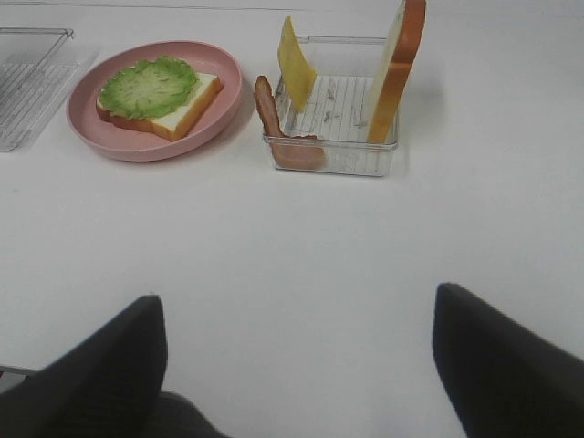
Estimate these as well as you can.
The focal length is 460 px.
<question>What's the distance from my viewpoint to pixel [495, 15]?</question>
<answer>Somewhere near 65 centimeters.</answer>
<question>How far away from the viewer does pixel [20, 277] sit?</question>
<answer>Maybe 42 centimeters.</answer>
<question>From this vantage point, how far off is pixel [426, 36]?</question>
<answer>63 centimeters from the camera.</answer>
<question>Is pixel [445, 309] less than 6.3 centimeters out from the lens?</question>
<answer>No</answer>
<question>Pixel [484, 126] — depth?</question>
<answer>It's 51 centimeters away.</answer>
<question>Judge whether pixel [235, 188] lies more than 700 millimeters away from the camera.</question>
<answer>No</answer>
